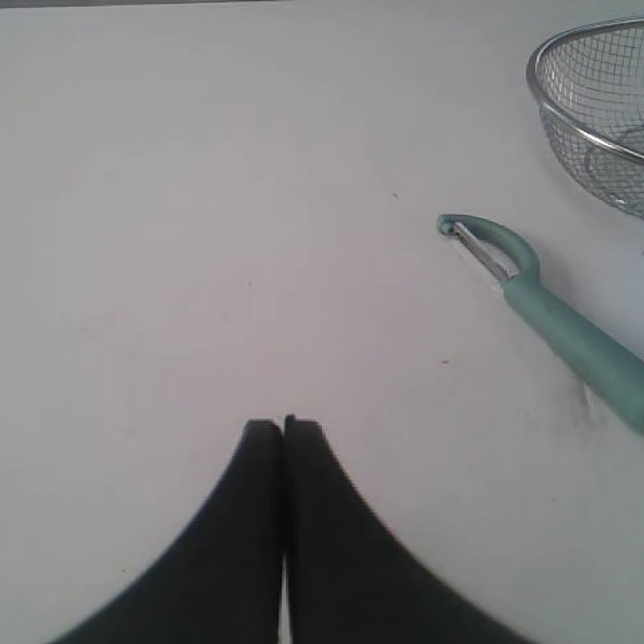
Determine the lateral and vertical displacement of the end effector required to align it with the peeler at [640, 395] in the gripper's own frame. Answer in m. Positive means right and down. 0.143, 0.059
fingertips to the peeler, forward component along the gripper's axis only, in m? 0.132
